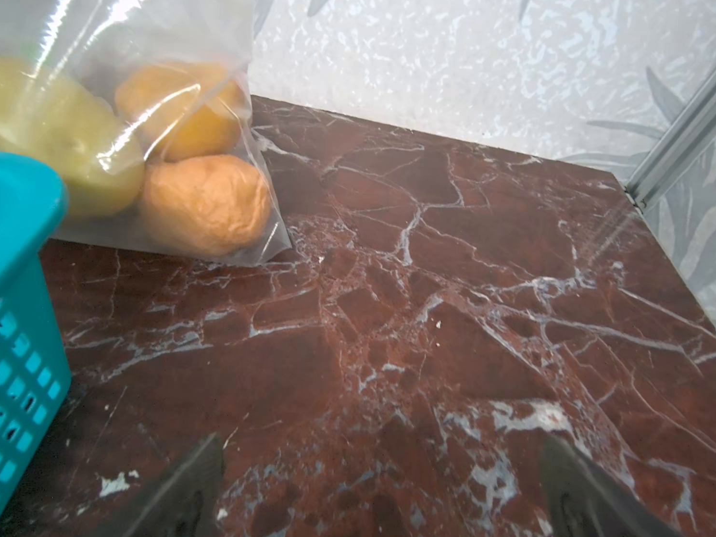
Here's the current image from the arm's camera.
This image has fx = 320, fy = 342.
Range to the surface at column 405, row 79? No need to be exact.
approximately 41 centimetres
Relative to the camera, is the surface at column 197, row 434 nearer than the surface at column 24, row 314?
no
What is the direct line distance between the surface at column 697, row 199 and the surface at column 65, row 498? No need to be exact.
approximately 60 centimetres
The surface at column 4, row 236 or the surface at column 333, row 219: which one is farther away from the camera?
the surface at column 333, row 219
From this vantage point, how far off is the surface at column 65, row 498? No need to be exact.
approximately 16 centimetres
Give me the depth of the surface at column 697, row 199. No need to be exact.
approximately 36 centimetres
